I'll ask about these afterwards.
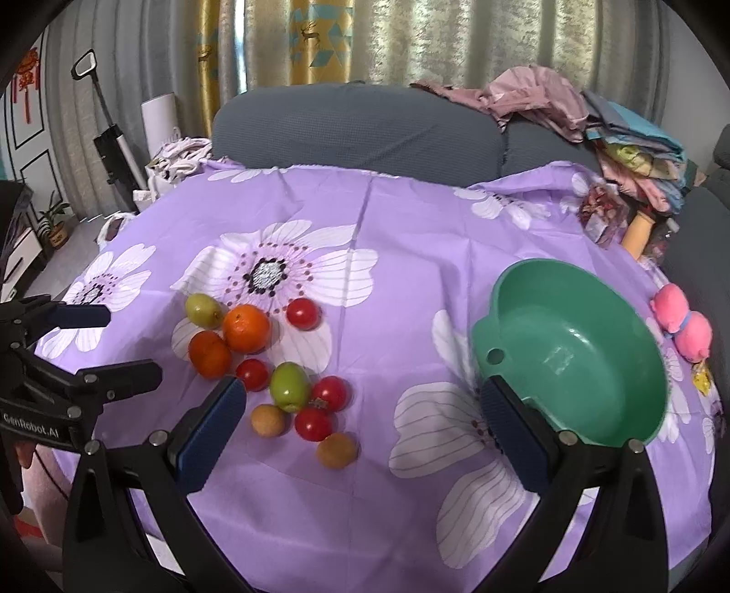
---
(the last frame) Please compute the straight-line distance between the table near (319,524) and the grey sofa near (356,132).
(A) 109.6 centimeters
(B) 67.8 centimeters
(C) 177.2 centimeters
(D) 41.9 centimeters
B
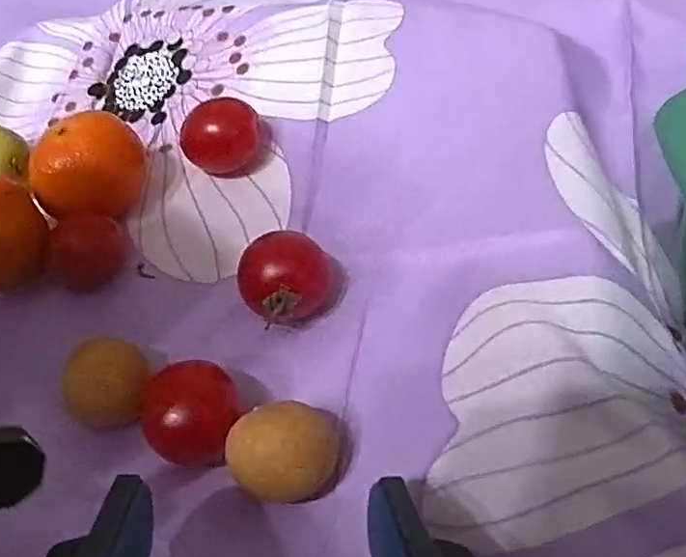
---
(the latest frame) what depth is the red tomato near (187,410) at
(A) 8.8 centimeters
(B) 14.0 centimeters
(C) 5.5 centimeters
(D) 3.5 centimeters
B
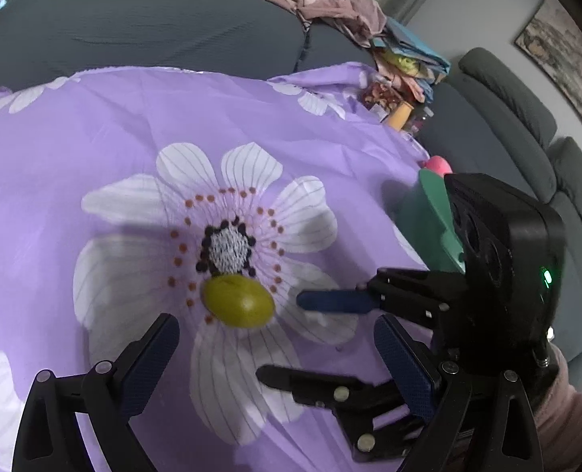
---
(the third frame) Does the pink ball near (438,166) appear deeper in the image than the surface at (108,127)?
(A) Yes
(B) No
A
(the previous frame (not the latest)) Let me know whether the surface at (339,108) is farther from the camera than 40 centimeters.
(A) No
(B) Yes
A
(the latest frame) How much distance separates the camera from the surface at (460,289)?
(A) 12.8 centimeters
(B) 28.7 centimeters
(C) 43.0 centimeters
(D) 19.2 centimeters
A
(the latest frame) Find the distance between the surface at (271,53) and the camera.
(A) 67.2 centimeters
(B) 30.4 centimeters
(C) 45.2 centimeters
C
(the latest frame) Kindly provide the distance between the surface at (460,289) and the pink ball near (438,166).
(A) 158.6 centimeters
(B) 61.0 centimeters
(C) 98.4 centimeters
B
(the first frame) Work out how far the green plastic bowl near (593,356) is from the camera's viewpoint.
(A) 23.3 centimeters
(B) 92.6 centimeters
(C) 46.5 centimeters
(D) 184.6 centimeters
A
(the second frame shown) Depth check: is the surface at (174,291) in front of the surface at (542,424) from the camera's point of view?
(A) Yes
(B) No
B
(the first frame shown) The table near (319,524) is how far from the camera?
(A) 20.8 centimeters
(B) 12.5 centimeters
B
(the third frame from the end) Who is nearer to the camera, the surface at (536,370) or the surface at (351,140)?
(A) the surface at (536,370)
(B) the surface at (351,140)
A
